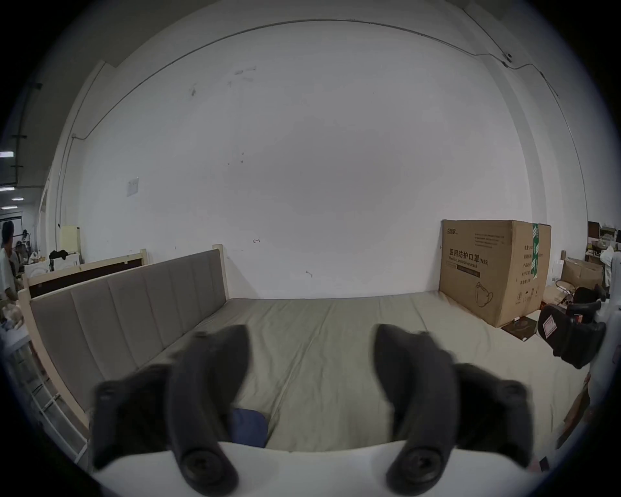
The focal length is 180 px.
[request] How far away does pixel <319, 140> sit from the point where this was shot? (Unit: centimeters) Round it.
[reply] 104 centimeters
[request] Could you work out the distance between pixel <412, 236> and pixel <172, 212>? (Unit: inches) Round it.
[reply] 70 inches
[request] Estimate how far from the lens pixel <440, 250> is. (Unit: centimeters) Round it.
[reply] 107 centimeters
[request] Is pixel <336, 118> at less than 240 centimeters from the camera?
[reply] yes
